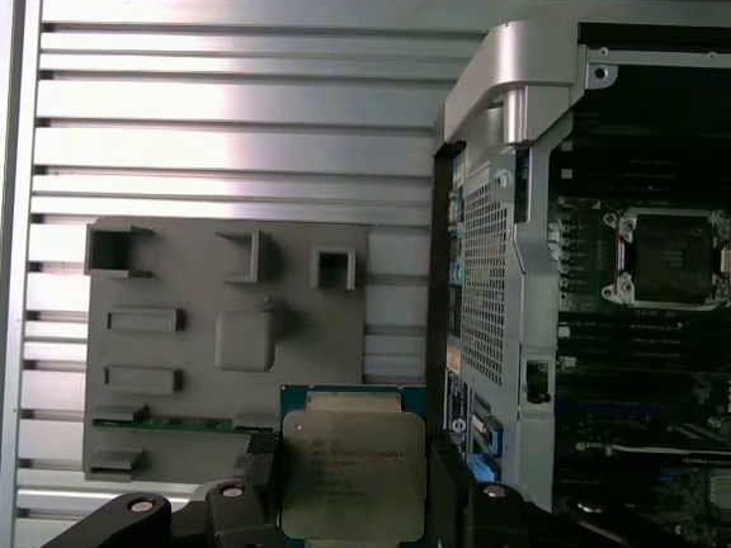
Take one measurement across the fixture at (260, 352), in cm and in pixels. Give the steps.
True size ≈ 21.8 cm
Opposite edges: (87, 348), (362, 355)
Size in pixels = √((362 − 87)² + (355 − 348)²) = 275 px
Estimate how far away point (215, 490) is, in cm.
10.9
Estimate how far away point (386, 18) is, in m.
0.41
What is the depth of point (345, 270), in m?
0.38
